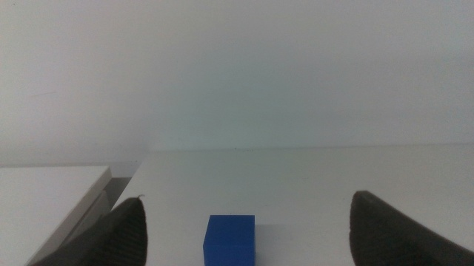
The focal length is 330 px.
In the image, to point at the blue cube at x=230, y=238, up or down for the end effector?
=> down
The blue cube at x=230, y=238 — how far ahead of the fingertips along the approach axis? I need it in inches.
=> 7.2
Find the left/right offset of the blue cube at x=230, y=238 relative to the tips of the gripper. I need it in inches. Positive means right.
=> -0.4
